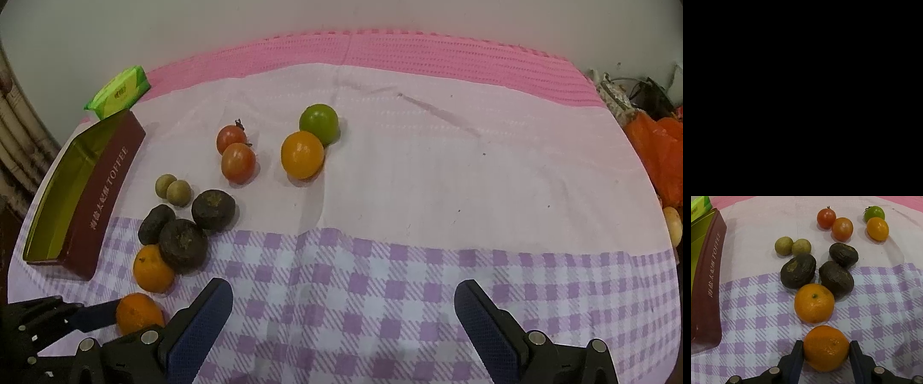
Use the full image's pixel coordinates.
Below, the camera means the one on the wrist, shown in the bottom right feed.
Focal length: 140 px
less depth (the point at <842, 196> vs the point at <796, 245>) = the point at <796, 245>
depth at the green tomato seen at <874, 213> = 18.3 centimeters
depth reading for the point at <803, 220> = 21.2 centimeters
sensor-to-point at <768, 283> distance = 16.1 centimeters
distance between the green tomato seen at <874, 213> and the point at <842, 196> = 11.1 centimeters
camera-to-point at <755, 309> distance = 14.7 centimeters
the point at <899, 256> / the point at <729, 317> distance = 24.0 centimeters
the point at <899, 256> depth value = 16.5 centimeters
